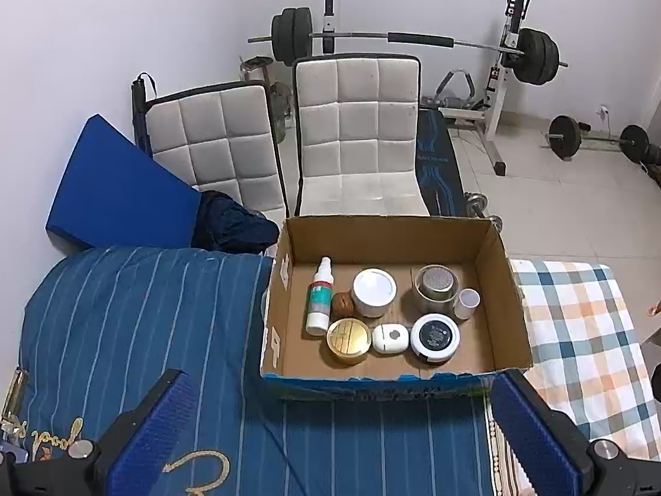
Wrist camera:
Suppose a fan blew on the round white compact at <435, 335> from the side that faces away from the centre of the picture. Which way would it get pushed, right or left?
Options: right | left
left
The round white compact at <435, 335> should sit in the middle of the final image. Trimming is not allowed, only adding canvas: which side, left or right?
Options: right | left
right
